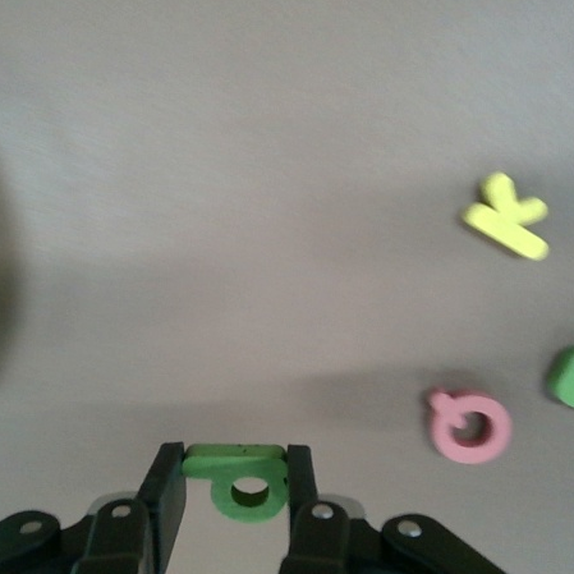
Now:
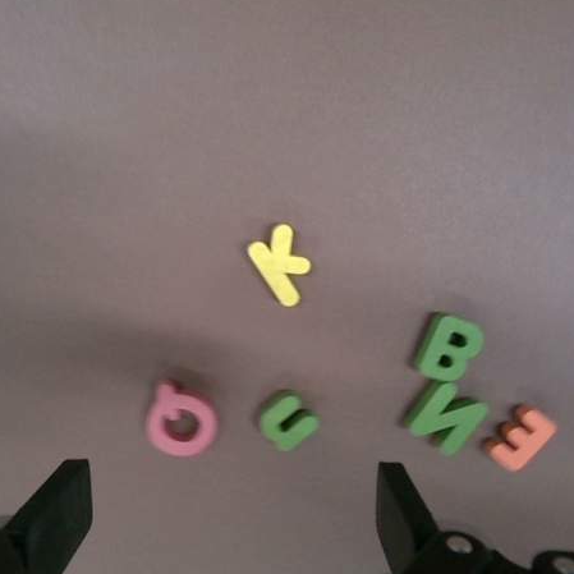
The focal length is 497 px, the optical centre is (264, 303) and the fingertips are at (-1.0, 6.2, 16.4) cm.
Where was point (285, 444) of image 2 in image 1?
out of view
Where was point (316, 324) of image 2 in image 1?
out of view
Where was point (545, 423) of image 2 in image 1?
out of view
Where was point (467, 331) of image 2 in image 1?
out of view
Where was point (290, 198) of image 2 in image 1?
[486, 143]
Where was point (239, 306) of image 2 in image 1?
[480, 281]
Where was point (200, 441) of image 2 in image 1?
[498, 438]
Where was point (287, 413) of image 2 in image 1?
out of view
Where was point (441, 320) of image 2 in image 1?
out of view
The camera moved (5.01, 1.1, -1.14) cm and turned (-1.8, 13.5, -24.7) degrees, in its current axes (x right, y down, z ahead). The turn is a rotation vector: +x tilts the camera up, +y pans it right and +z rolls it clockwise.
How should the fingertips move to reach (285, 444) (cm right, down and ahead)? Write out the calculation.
In image 1: out of view, so can't triangulate
Estimated depth: about 24.5 cm
Right of the camera = (x - centre x) * depth / focal length = (285 - 264) * 24.5 / 497 = 1.0 cm
Down from the camera = (y - centre y) * depth / focal length = (444 - 303) * 24.5 / 497 = 7.0 cm
Offset = (right, down, depth) - fingertips = (1.0, 7.0, 24.5) - (-1.0, 6.2, 16.4) = (2.0, 0.8, 8.1) cm
Between the fingers? no
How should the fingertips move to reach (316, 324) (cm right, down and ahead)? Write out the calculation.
In image 1: out of view, so can't triangulate
Estimated depth: about 23.8 cm
Right of the camera = (x - centre x) * depth / focal length = (316 - 264) * 23.8 / 497 = 2.5 cm
Down from the camera = (y - centre y) * depth / focal length = (324 - 303) * 23.8 / 497 = 1.0 cm
Offset = (right, down, depth) - fingertips = (2.5, 1.0, 23.8) - (-1.0, 6.2, 16.4) = (3.5, -5.2, 7.4) cm
Between the fingers? no
